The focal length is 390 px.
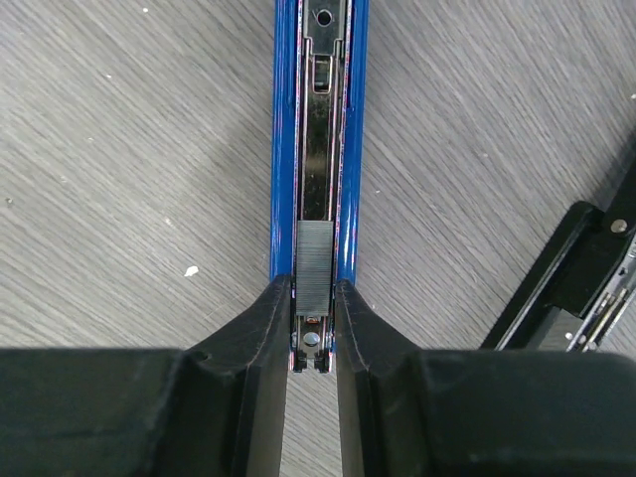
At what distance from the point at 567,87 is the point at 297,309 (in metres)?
0.144

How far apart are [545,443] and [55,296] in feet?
0.583

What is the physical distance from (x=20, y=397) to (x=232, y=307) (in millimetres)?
140

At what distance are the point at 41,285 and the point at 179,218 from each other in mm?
62

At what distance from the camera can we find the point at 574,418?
3.0 cm

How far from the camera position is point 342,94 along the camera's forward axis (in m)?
0.122

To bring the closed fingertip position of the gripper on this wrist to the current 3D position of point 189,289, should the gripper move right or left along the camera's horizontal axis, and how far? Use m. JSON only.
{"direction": "left", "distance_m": 0.052}

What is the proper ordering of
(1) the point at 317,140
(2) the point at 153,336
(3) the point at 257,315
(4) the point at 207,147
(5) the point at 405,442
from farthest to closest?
(2) the point at 153,336 → (4) the point at 207,147 → (1) the point at 317,140 → (3) the point at 257,315 → (5) the point at 405,442

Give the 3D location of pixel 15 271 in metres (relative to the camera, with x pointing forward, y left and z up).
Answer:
(0.151, 0.119, -0.013)

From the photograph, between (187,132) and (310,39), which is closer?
(310,39)

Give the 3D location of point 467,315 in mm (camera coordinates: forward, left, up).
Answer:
(189, -72, -38)

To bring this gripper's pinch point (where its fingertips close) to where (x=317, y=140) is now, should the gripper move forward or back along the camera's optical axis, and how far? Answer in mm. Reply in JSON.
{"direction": "back", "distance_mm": 24}

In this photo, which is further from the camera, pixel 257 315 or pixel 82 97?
pixel 82 97

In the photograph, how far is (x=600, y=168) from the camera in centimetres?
17.5

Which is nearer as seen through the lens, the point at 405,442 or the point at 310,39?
the point at 405,442

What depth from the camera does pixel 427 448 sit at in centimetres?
3.0

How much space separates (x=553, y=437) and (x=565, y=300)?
16.9 centimetres

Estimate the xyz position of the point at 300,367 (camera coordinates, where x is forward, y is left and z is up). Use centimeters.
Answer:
(14.1, 0.7, -4.7)

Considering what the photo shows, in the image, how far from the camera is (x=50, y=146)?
13.9 cm

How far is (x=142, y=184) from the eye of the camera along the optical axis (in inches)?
5.82

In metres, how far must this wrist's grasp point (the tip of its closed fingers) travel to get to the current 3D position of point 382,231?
0.041

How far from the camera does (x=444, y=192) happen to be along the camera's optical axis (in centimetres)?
16.7

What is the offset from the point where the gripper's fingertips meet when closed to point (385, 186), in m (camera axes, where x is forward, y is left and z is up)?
(0.013, -0.030, 0.040)

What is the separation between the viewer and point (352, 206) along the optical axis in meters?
0.140

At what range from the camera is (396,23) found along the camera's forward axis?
144mm

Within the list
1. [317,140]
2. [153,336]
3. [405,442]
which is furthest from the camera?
[153,336]

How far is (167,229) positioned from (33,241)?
0.050 m
